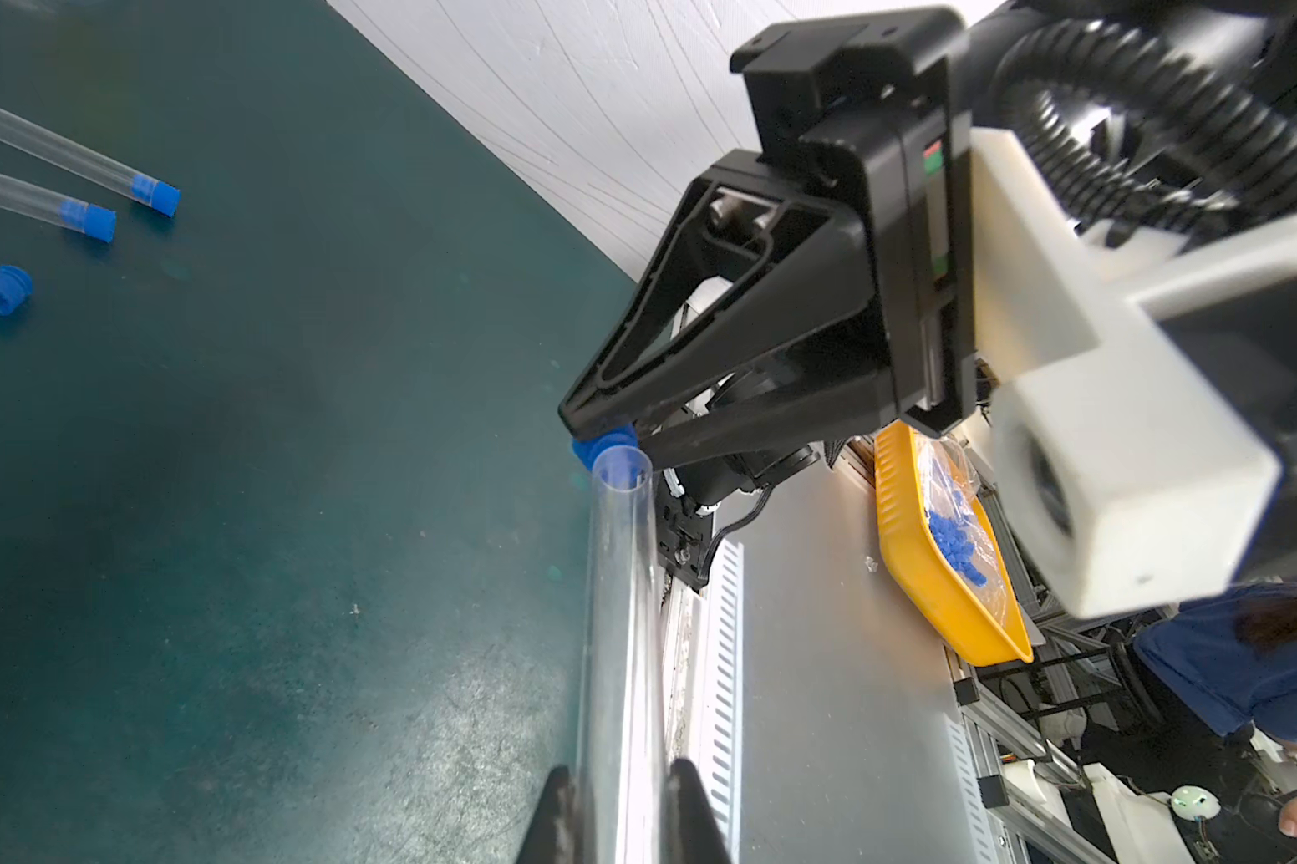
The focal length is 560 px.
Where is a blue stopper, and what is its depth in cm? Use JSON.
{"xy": [623, 436], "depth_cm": 15.3}
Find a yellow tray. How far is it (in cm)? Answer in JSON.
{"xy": [984, 642], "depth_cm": 70.4}
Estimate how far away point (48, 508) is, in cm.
23.8
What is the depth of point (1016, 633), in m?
0.721
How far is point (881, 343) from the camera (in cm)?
13.9
